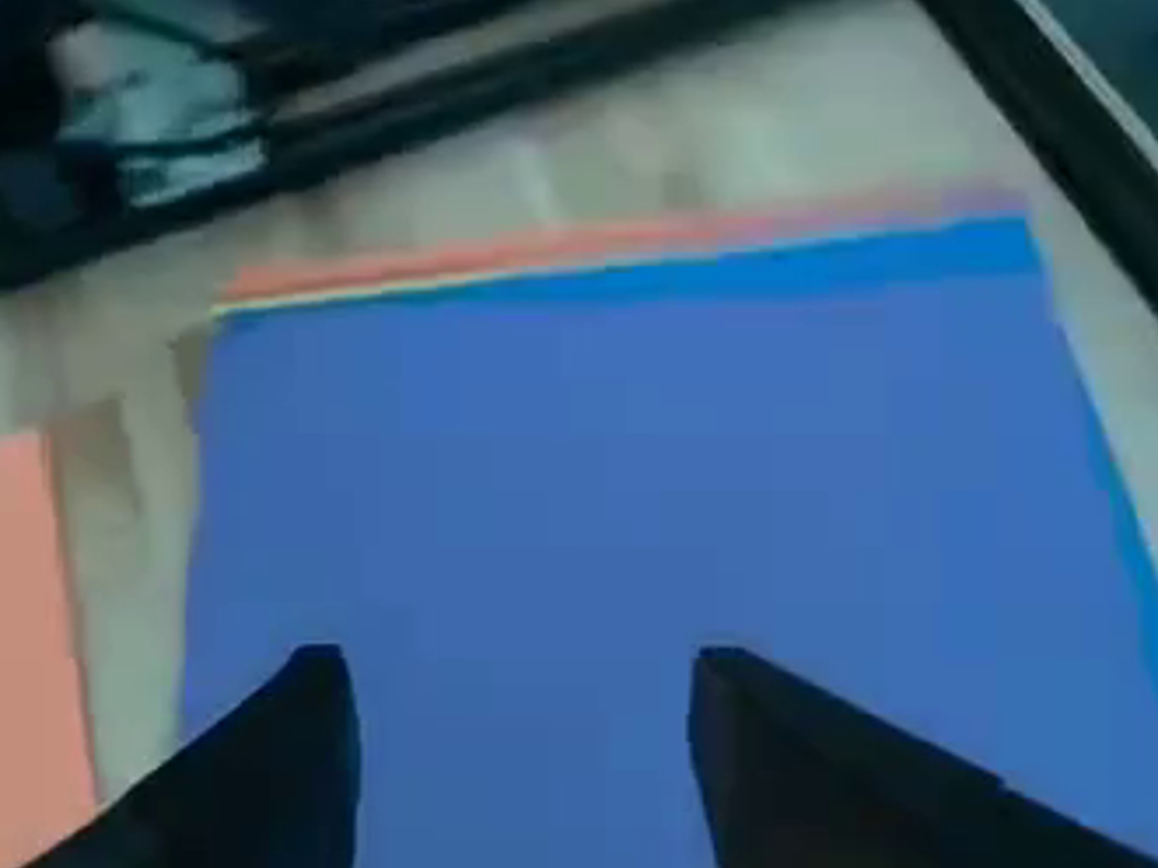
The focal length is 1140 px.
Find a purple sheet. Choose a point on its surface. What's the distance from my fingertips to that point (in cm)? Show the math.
Where the fingertips would meet: at (548, 702), depth ≈ 10.9 cm
Purple sheet: at (572, 474), depth ≈ 39.1 cm
Forward = object depth - fingertip depth = 39.1 - 10.9 = 28.2 cm
Right of the fingertips ≈ 3.5 cm
Down from the fingertips ≈ -3.0 cm
Distance = √(forward² + right² + down²) = √(28.2² + 3.5² + (-3.0)²) = 28.6 cm
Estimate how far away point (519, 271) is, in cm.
42.9
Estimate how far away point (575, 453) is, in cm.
39.4
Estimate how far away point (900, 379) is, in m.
0.387
